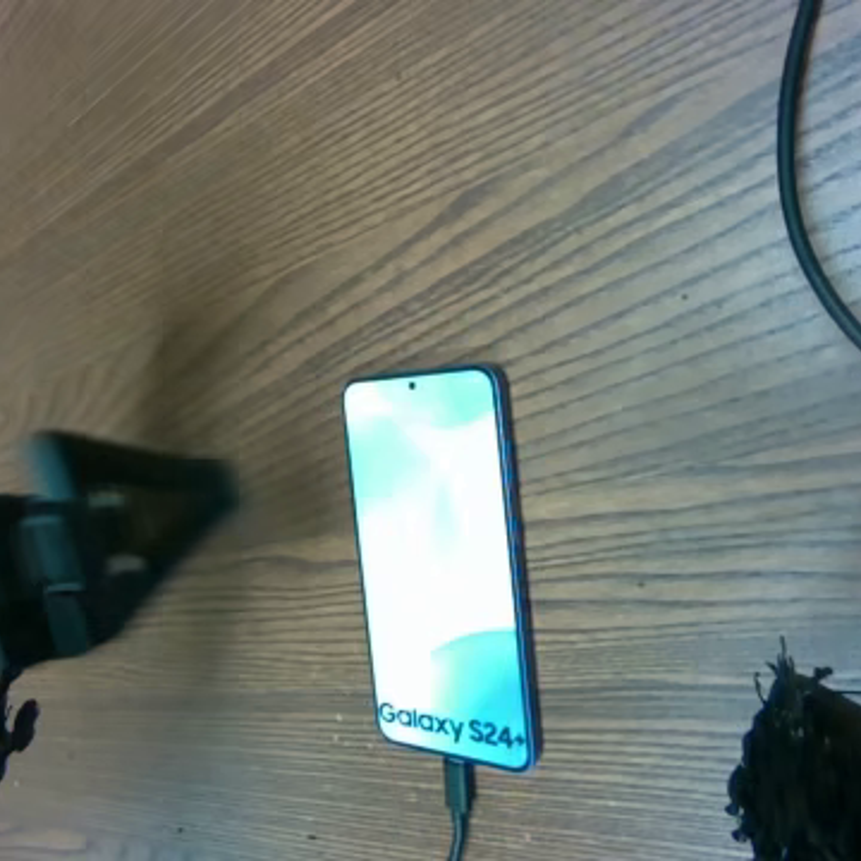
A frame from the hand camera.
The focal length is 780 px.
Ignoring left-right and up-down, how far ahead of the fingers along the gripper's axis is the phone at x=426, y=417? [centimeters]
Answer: Around 21.1 centimeters
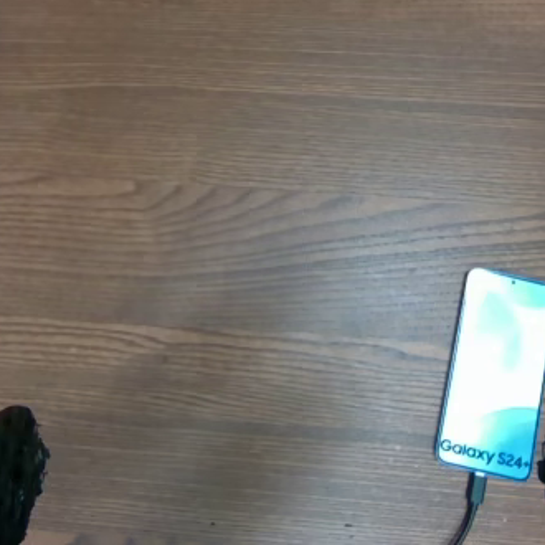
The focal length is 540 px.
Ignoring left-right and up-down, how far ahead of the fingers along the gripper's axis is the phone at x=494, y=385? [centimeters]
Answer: Around 26.7 centimeters
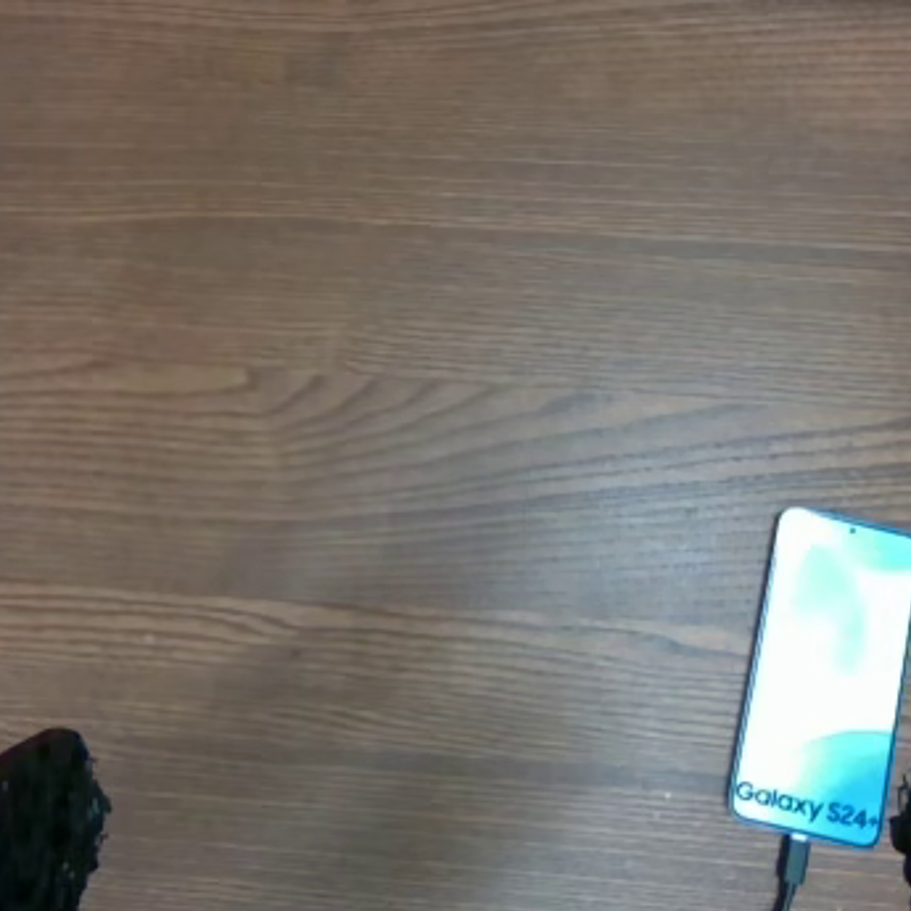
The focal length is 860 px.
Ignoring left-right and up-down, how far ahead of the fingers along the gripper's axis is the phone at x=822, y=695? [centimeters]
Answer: Around 26.7 centimeters
